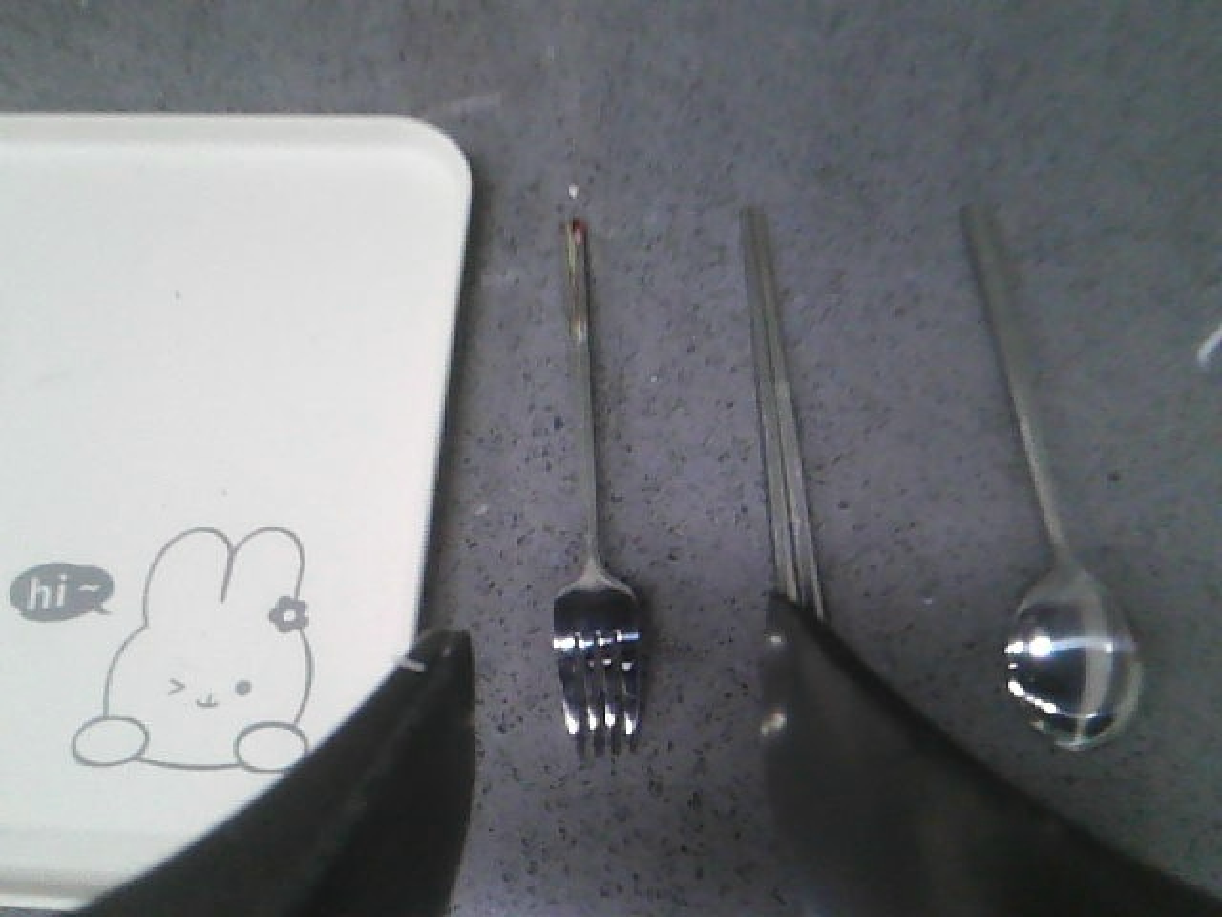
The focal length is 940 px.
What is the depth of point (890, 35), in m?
0.372
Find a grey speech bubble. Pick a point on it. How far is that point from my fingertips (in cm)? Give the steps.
Where the fingertips would meet: pixel (629, 694), depth ≈ 11.7 cm
Grey speech bubble: pixel (52, 591), depth ≈ 28.8 cm
Forward = object depth − fingertip depth = 28.8 − 11.7 = 17.1 cm
Right of the fingertips ≈ -17.1 cm
Down from the fingertips ≈ 1.5 cm
Straight-line distance = √(forward² + right² + down²) = √(17.1² + (-17.1)² + 1.5²) = 24.2 cm
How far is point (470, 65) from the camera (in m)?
0.373
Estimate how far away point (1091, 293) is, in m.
0.318
